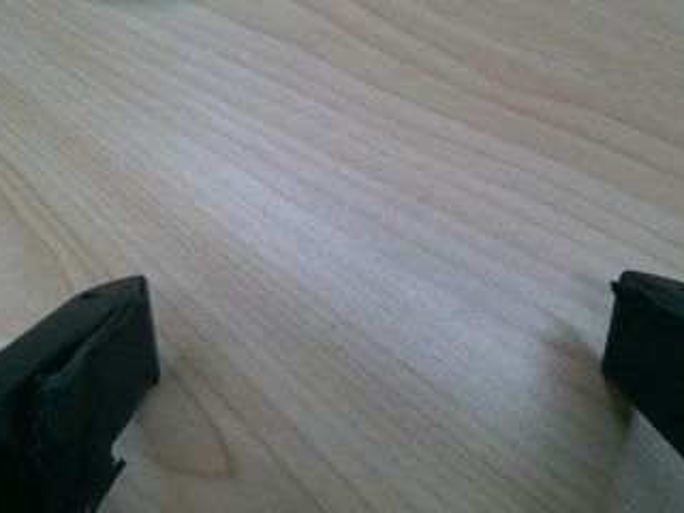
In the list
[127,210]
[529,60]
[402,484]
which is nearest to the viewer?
[402,484]

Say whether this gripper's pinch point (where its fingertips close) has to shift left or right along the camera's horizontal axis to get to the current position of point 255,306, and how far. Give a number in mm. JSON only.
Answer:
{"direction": "left", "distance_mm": 27}

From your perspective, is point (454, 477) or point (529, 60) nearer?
point (454, 477)

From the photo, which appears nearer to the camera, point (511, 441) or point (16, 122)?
point (511, 441)

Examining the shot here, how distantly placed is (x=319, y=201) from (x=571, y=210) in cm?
6.2

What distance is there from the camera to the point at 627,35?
0.466ft

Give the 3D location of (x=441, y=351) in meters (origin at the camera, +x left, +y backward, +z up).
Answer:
(-0.021, -0.099, -0.020)

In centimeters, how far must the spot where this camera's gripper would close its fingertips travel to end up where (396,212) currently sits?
1.8

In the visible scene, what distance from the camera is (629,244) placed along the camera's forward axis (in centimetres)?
11.1

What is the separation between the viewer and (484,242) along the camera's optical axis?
0.111 meters

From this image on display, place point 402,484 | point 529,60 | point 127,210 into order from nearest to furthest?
point 402,484 < point 127,210 < point 529,60

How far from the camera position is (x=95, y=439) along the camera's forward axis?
64 mm

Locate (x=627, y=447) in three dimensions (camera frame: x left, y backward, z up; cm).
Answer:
(-5.7, -9.2, -3.8)

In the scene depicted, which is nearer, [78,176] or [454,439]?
[454,439]

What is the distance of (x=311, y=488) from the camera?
0.088m

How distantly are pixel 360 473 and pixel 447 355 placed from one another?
30 millimetres

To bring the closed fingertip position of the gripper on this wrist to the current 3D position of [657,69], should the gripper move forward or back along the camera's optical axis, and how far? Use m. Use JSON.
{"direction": "forward", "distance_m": 0.023}

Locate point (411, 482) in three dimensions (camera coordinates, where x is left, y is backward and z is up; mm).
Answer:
(-13, -88, -43)

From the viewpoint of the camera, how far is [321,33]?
0.142m

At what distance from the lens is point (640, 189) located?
11.8 cm

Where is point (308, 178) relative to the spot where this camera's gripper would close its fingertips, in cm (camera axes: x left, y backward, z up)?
(1.7, -0.6, 2.6)

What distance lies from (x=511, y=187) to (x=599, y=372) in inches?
1.89

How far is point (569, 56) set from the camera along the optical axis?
13.8cm

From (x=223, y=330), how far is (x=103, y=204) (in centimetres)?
4.6

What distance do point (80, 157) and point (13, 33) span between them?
59 mm

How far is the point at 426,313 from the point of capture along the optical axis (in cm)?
10.3

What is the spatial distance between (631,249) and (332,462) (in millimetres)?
85
